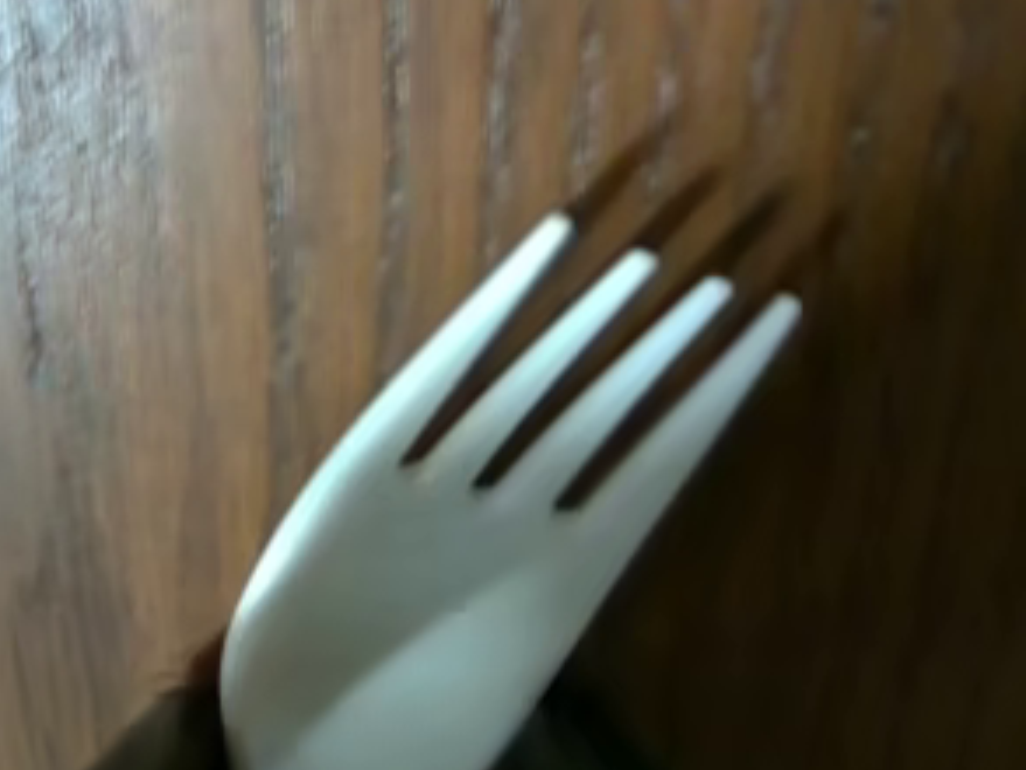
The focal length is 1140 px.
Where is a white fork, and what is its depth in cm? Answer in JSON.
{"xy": [428, 589], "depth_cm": 8.4}
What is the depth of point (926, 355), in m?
0.081
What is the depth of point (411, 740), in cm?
8.8
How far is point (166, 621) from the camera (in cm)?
9.3
